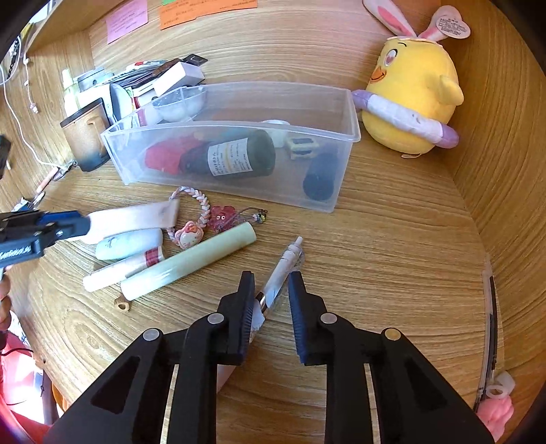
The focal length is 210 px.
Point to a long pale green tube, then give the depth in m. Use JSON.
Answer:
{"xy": [191, 266], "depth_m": 0.136}

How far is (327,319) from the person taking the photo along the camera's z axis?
0.074 meters

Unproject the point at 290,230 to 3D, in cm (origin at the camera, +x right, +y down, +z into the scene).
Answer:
(1.7, 0.2, 16.5)

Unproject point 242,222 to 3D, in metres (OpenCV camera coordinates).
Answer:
(-0.022, -0.003, 0.169)

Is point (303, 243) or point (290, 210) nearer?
point (303, 243)

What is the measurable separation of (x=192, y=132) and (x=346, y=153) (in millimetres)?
115

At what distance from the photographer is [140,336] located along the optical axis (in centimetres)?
6.1

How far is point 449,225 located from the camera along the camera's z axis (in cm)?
15.8

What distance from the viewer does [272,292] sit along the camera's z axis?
12.2cm

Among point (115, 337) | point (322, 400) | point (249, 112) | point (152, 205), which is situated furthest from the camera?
point (249, 112)

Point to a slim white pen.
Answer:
(283, 270)

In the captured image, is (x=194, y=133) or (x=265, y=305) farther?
(x=194, y=133)

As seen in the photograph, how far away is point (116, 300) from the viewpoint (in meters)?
0.115

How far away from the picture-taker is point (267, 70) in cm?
30.4

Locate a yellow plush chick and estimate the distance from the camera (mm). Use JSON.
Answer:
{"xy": [413, 96], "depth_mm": 155}

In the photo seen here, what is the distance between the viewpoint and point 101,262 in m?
0.148

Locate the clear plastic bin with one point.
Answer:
(341,102)

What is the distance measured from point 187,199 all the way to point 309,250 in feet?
0.417

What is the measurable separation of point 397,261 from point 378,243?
0.022 meters

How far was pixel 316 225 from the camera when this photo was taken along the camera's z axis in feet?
0.545

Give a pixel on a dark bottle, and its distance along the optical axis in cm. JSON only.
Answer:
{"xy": [239, 157], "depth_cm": 15.6}

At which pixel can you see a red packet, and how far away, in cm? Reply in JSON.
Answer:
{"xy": [160, 157], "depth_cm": 17.9}

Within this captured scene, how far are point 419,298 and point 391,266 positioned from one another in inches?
1.33
